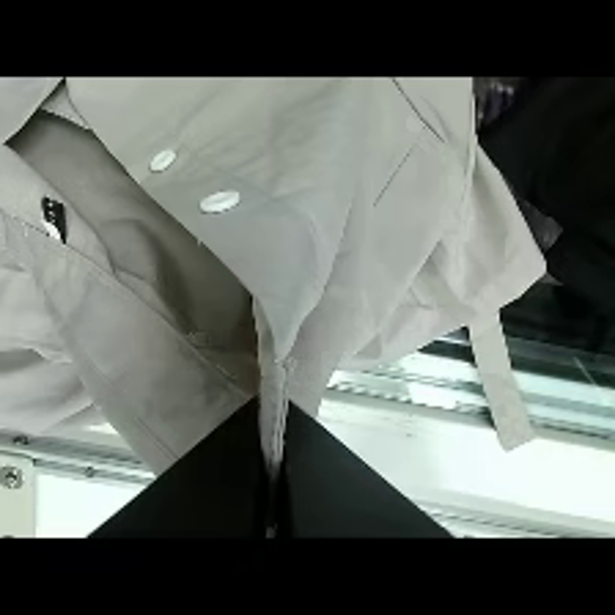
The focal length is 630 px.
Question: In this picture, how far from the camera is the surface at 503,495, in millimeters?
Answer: 477 mm

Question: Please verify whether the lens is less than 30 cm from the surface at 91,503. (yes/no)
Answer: no

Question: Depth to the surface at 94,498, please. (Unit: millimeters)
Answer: 502 mm

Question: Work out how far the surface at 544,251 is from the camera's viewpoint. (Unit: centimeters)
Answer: 40.1 cm

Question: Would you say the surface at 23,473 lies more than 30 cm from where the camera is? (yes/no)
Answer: yes

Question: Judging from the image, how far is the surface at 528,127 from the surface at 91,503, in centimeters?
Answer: 41.0 cm

